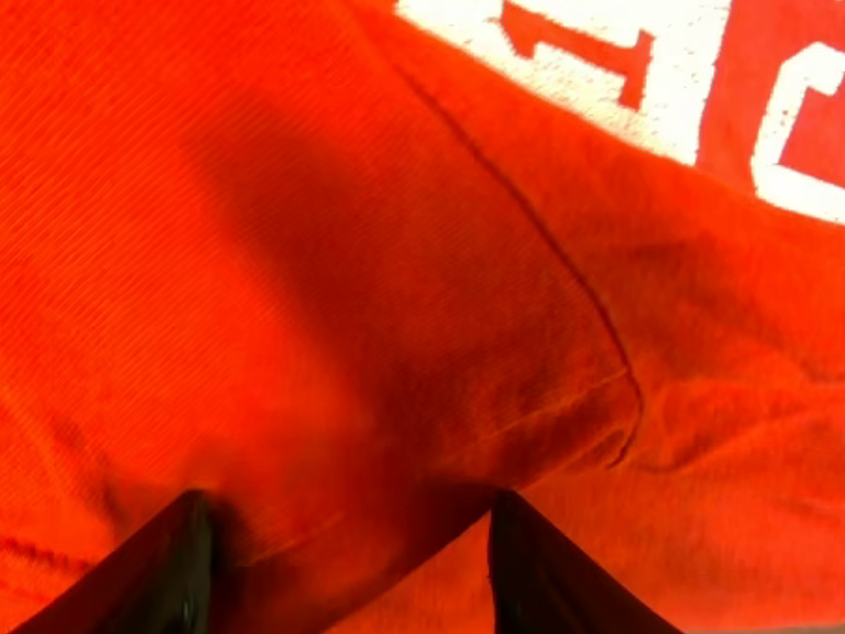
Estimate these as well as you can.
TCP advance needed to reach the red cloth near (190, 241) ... 0.5 in
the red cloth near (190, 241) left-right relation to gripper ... Left
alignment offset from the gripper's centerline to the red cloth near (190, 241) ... Left by 0.9 in / up by 1.6 in
